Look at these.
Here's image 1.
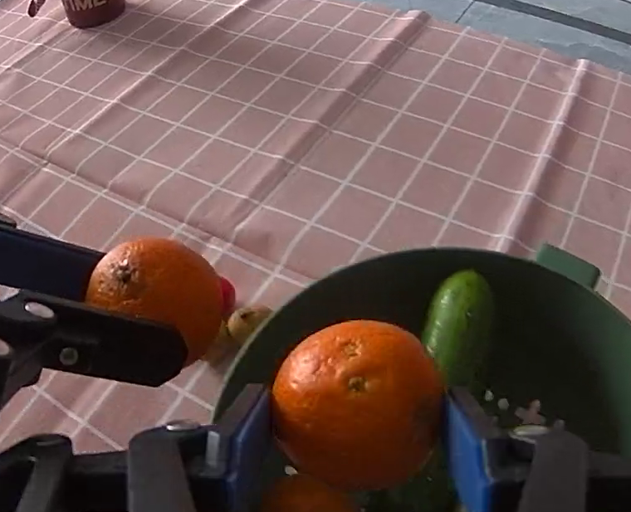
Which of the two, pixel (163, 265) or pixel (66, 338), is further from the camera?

pixel (163, 265)

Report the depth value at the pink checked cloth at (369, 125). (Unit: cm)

46.7 centimetres

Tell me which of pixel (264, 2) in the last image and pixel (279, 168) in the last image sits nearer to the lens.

pixel (279, 168) in the last image

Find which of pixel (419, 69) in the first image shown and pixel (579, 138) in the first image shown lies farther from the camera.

pixel (419, 69) in the first image shown

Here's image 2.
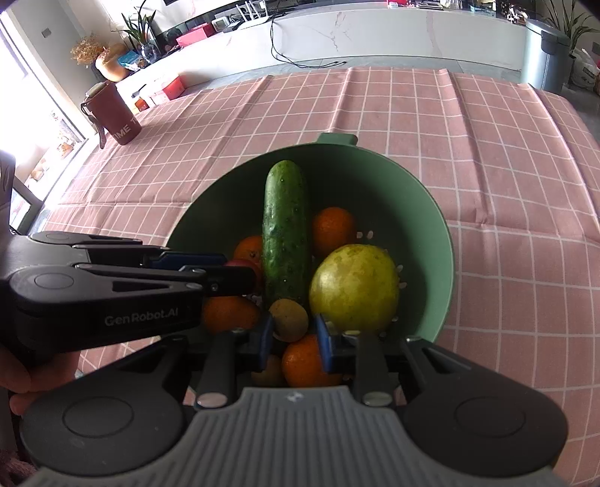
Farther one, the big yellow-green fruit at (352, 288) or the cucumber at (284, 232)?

the cucumber

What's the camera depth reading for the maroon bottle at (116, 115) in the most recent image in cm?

47.2 centimetres

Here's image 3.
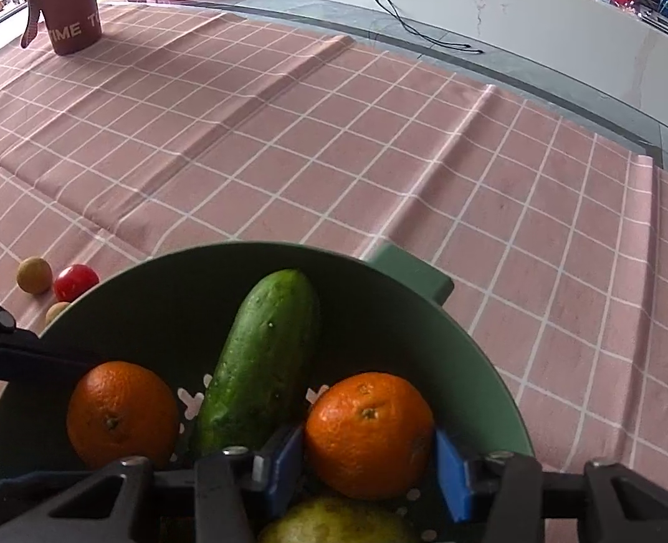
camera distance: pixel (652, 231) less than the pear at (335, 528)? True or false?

false

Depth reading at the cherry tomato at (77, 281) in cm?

23.9 centimetres

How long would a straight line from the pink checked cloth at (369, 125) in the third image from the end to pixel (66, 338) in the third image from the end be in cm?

36.7 centimetres

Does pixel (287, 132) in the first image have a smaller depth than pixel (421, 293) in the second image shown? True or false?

false

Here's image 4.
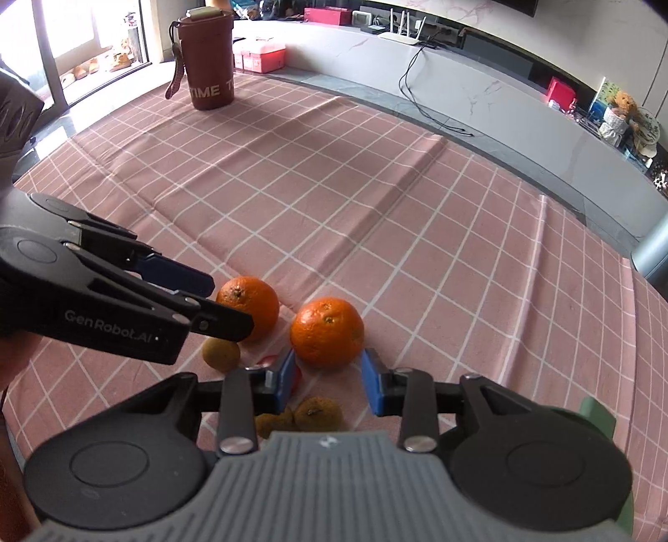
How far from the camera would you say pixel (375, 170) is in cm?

32.7 centimetres

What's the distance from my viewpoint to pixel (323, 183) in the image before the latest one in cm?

32.0 centimetres

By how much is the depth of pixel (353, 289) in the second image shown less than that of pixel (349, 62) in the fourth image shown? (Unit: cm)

120.6 centimetres

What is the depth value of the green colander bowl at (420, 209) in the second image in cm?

16.7 centimetres

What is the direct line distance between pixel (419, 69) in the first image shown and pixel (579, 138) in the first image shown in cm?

15.1 centimetres

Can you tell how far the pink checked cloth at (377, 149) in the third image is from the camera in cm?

34.5 centimetres

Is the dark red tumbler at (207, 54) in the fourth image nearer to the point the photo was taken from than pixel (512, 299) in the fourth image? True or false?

false

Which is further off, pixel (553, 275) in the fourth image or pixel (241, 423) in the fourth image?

pixel (553, 275) in the fourth image

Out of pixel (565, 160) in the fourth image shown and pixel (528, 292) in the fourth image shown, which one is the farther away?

pixel (565, 160) in the fourth image shown

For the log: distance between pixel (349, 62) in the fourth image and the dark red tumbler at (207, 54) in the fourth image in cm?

137.0 centimetres

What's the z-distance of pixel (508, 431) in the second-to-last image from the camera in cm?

13.9 centimetres

